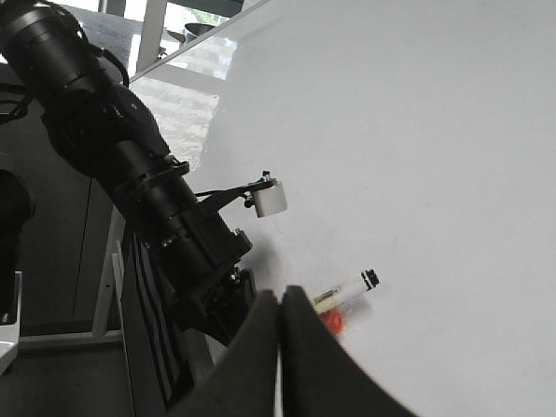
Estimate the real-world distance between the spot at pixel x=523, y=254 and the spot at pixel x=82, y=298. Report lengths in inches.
Roughly 47.0 in.
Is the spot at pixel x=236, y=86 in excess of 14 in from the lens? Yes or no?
Yes.
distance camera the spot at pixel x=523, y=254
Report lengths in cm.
Roughly 35.8 cm.
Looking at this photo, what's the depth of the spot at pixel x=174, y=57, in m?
Roughly 0.863 m.
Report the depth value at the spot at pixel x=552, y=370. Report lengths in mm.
Roughly 304 mm.
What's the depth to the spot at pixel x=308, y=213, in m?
Roughly 0.479 m.
